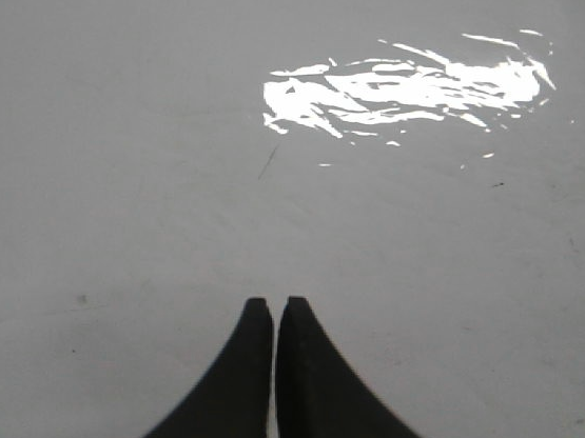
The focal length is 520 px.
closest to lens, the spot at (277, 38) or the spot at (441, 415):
The spot at (441, 415).
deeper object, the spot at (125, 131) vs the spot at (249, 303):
The spot at (125, 131).
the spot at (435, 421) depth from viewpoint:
173 mm.
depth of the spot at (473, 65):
227 mm.
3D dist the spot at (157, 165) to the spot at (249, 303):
109 mm.
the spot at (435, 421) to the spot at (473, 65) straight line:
146 mm.
